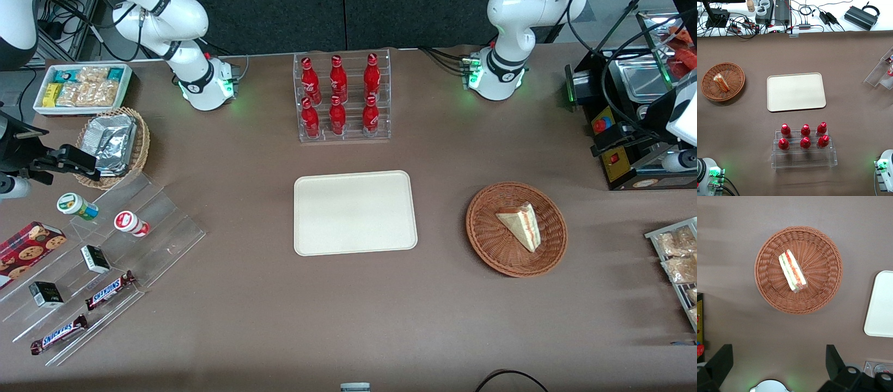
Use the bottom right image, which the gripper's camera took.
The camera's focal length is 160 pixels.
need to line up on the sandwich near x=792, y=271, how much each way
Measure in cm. right by 1.4 cm, up by 7.2 cm
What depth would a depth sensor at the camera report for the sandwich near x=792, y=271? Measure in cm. 48.2 cm
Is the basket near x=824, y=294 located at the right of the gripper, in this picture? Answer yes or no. yes
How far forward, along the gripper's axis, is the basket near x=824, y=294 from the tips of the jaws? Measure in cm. 40.9 cm
